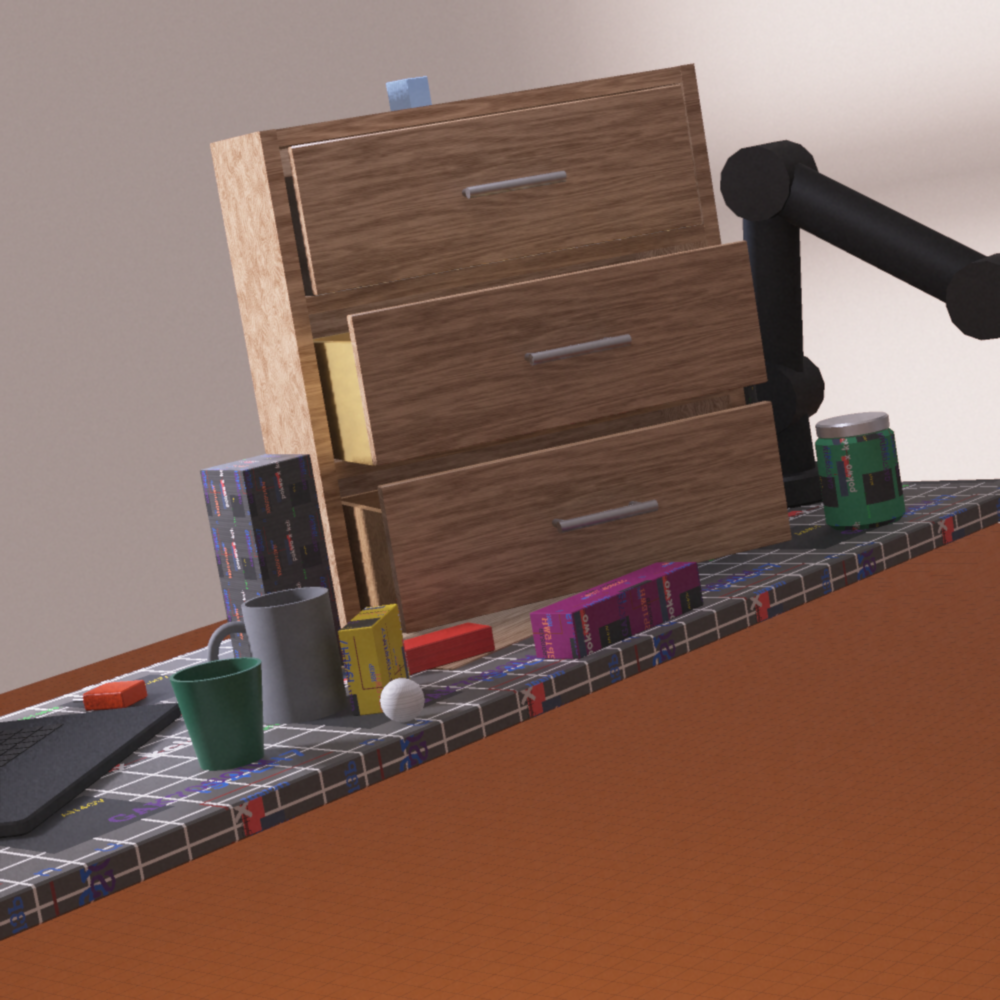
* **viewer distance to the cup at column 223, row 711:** 1.9 m.
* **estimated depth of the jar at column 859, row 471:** 2.4 m.
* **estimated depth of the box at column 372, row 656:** 2.0 m.
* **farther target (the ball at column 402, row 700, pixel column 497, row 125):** Pixel column 497, row 125.
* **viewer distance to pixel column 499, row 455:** 2.5 m.
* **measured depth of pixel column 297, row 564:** 2.1 m.
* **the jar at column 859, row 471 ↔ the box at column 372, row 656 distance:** 0.7 m.
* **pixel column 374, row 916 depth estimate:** 4.4 m.
